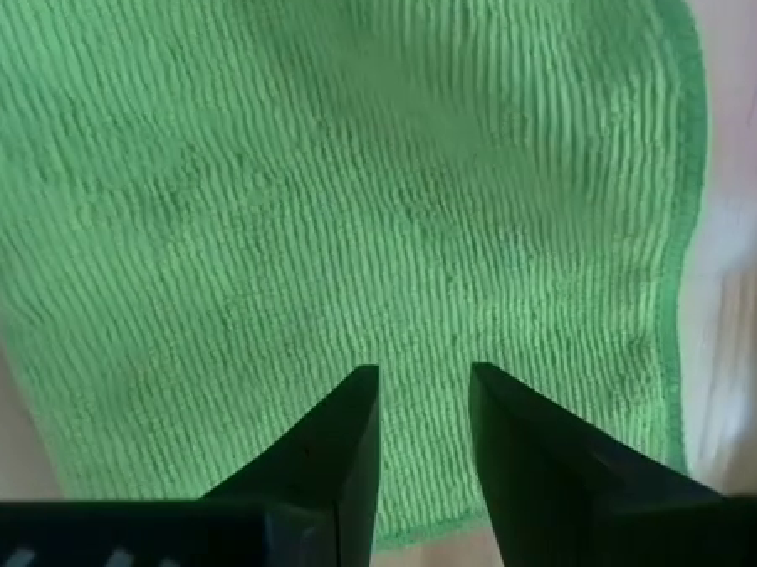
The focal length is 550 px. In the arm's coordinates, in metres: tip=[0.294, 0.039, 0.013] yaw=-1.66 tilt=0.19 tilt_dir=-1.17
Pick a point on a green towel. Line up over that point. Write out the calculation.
Green towel: pixel (286, 185)
Going straight down, the gripper lands at: (402, 345)
Gap right in the image ≈ -0.026 m
Gap up in the image ≈ 0.039 m
Image right, in the arm's axes = (cos(yaw), sin(yaw)) = (cos(-1.66), sin(-1.66)) = (-0.089, -0.996)
Image up, in the arm's axes = (-sin(yaw), cos(yaw)) = (0.996, -0.089)
Move = gap right × image right + gap up × image up = -0.026 × (-0.089, -0.996) + 0.039 × (0.996, -0.089) = (0.041, 0.022) m
Goal = tip + move = (0.294, 0.039) + (0.041, 0.022) = (0.335, 0.061) m
Distance to move = √(0.041² + 0.022²) = 0.047 m
Lined up to begin with (within 0.02 m)? 0.047 ≥ 0.02, so no
